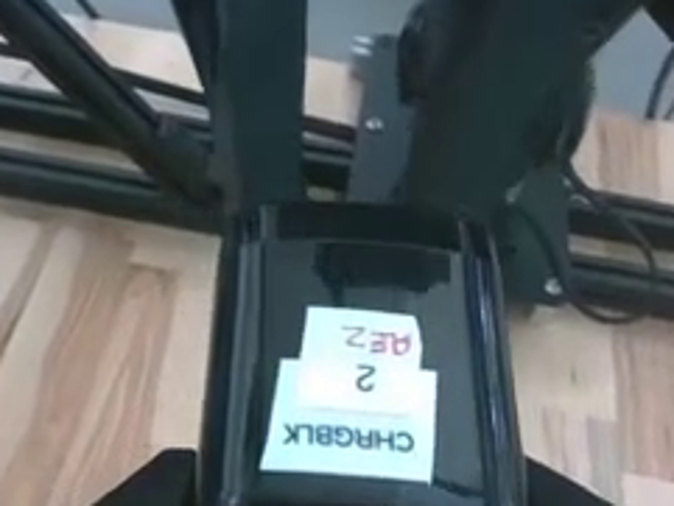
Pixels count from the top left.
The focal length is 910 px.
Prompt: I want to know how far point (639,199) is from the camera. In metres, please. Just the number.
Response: 0.557

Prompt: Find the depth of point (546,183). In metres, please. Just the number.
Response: 0.520

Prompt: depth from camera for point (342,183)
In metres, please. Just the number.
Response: 0.532

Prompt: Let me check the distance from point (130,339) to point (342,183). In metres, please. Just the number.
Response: 0.157

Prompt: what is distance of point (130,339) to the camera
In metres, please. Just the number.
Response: 0.454

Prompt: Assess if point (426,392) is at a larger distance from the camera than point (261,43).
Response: No

